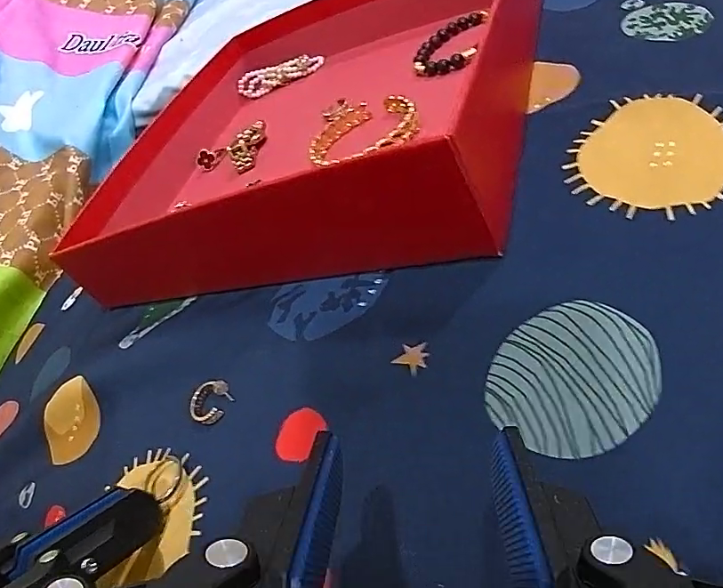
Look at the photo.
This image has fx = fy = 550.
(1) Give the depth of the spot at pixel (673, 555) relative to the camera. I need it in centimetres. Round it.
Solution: 10 cm.
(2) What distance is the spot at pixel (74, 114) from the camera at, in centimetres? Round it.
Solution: 47 cm.
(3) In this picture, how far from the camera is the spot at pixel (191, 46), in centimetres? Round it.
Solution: 51 cm.
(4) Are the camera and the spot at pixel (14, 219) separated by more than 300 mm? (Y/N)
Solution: Y.
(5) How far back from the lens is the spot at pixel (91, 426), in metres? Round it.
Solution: 0.24 m.
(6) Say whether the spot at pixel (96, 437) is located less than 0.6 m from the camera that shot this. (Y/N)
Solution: Y.
